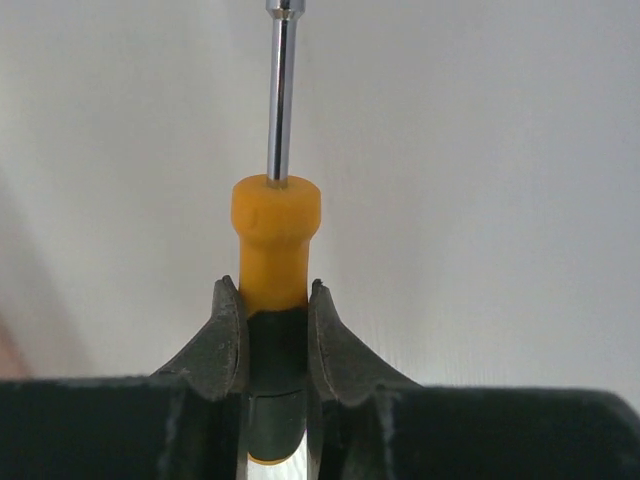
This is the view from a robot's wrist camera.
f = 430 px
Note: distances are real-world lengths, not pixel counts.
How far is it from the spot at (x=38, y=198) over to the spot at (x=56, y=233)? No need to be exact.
about 0.02 m
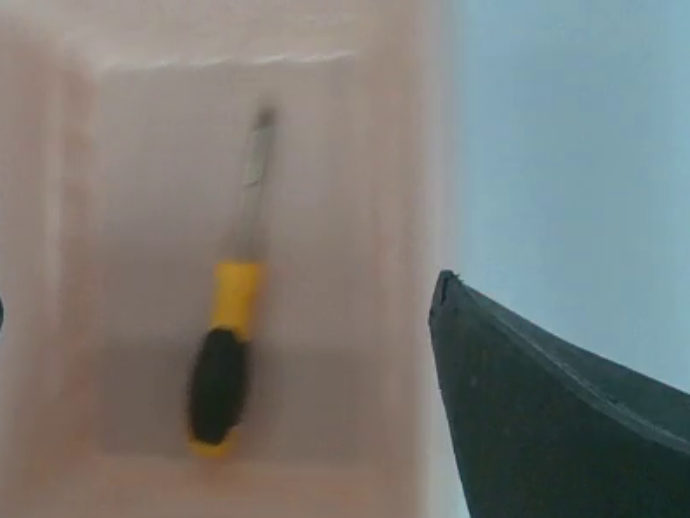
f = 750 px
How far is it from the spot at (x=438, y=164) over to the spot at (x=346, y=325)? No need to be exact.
about 0.14 m
